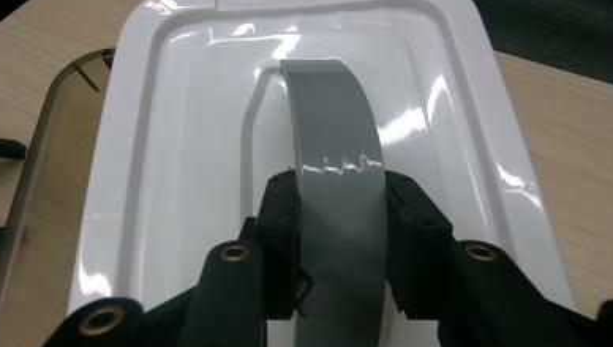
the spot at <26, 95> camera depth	40.6 centimetres
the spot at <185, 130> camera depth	15.2 centimetres
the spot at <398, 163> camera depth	15.1 centimetres
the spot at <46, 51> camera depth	43.9 centimetres
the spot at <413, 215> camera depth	7.6 centimetres
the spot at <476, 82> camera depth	15.4 centimetres
